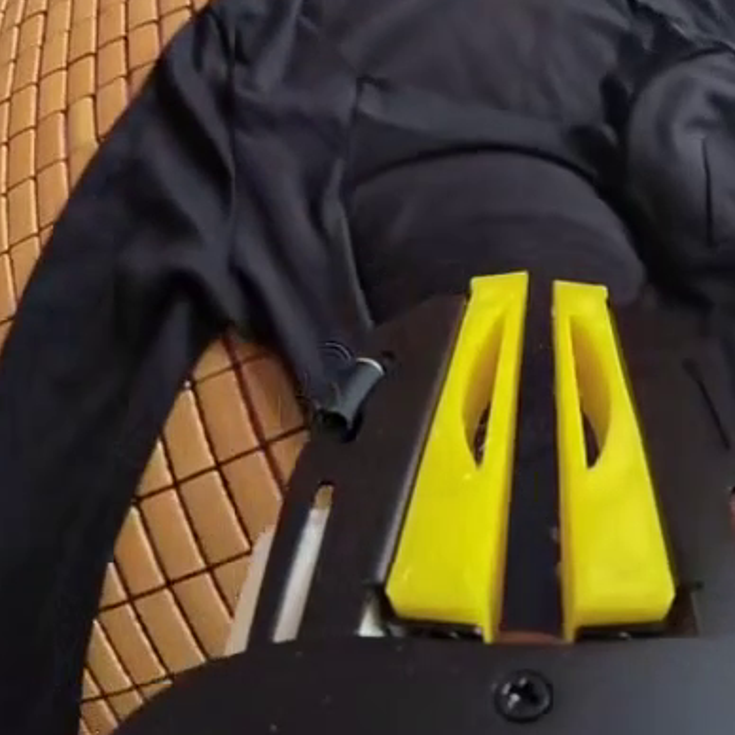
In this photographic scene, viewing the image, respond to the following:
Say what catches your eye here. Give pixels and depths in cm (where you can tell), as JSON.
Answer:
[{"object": "shirt", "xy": [540, 108], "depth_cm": 24.7}, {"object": "mat", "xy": [8, 146]}]

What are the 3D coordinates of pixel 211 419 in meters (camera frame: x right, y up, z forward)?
(-0.073, -0.025, 0.250)

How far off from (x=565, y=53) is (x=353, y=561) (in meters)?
0.29

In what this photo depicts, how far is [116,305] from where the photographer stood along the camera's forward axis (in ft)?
0.85

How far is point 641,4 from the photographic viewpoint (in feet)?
0.82

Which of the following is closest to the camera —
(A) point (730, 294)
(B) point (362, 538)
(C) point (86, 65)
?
(B) point (362, 538)

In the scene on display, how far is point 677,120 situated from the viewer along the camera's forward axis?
22.2cm

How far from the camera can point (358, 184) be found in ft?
0.83

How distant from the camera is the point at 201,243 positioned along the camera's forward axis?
0.803 feet

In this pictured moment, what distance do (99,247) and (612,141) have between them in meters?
0.27

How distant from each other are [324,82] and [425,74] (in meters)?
0.06

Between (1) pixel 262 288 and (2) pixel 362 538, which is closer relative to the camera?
(2) pixel 362 538

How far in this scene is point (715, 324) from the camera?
0.21 metres

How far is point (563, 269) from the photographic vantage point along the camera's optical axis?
0.729ft

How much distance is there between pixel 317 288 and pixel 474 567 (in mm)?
187

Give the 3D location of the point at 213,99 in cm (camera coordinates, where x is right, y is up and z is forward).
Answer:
(-9.1, 13.8, 26.7)

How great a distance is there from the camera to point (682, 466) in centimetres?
7.0

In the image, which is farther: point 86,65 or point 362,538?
point 86,65
